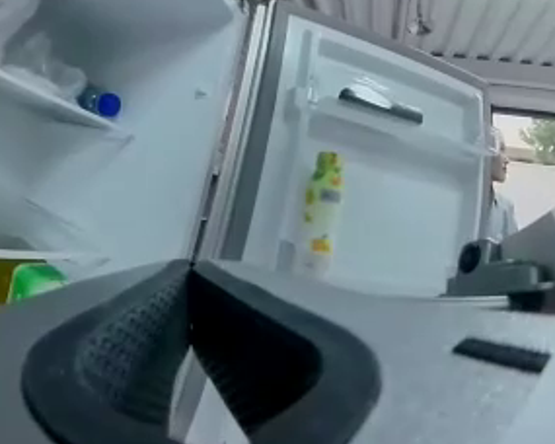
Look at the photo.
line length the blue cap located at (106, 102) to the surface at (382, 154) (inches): 18
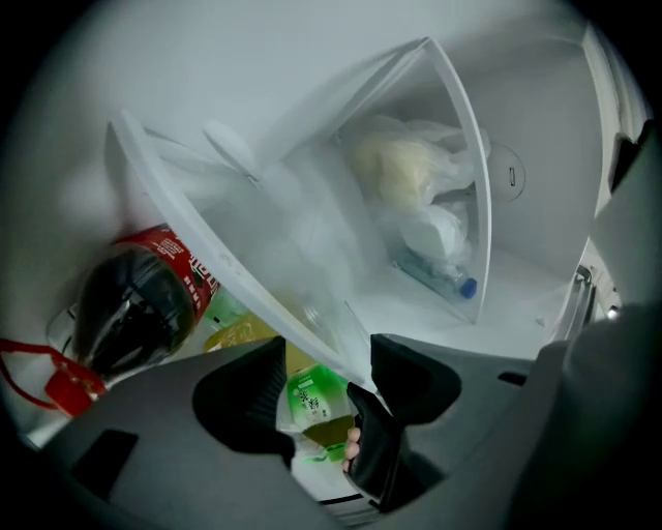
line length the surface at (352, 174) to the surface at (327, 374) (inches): 16
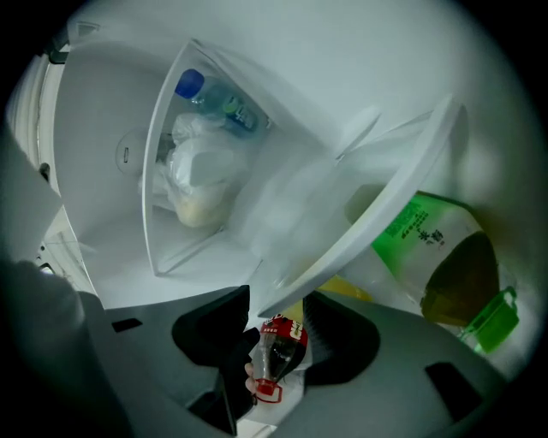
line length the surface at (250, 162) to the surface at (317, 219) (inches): 10
